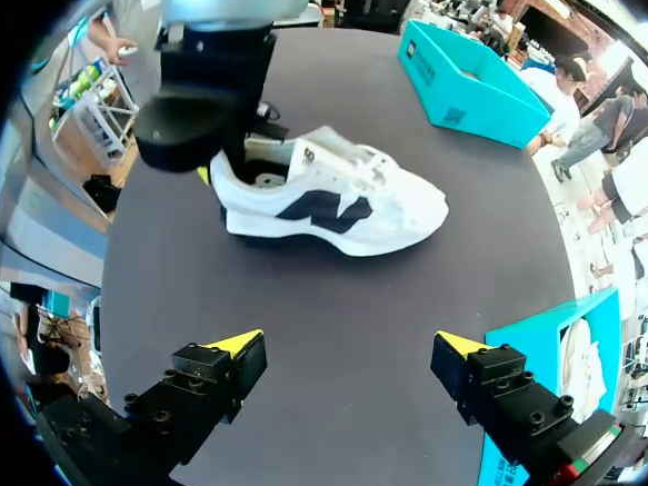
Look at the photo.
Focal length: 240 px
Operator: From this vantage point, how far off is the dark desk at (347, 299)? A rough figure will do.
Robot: 0.29 m
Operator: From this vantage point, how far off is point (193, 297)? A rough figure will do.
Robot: 0.28 m
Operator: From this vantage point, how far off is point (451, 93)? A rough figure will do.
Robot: 0.32 m
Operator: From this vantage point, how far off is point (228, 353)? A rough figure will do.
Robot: 0.07 m
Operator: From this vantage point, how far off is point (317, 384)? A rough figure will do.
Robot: 0.25 m
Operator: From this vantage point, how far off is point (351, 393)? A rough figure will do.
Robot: 0.25 m
